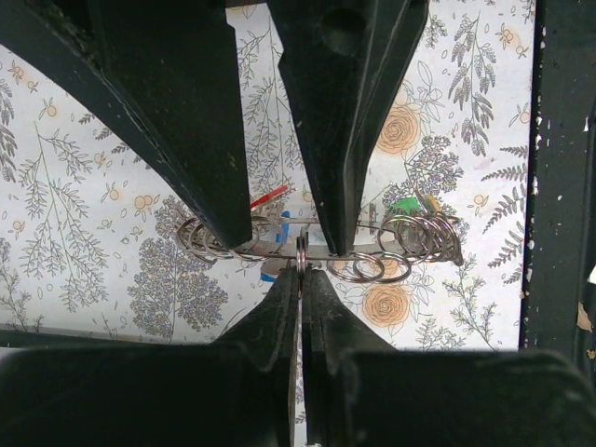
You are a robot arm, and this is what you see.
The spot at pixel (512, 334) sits 13.0 in from the camera.
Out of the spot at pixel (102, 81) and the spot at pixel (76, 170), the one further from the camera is the spot at pixel (76, 170).
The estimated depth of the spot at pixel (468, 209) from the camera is 12.7 in.
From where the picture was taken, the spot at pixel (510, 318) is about 13.0 in away.
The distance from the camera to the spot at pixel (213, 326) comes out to 14.1 in.
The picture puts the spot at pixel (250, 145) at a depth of 13.2 in.
